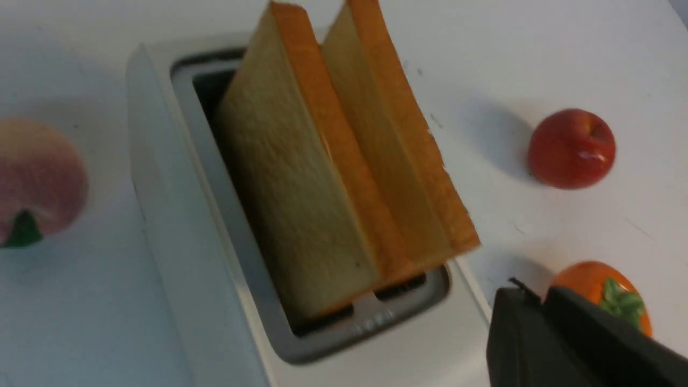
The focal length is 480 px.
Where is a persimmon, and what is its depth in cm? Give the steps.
Pixel: (585, 274)
Edges: (566, 268), (648, 311)
Size in pixels = √((648 - 566)² + (311 - 268)²) = 93 px
Actual size ≈ 7.7 cm
Distance from the camera = focal length · actual size / size in pixels = 480 · 7.7 / 93 = 39.7 cm
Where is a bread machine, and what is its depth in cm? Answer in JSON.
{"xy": [177, 242], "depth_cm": 26.0}
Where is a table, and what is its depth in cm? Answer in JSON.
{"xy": [80, 322], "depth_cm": 32.0}
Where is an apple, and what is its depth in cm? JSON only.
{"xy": [572, 149], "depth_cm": 46.0}
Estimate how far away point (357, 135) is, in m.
0.220
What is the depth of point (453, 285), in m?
0.227
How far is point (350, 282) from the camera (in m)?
0.194
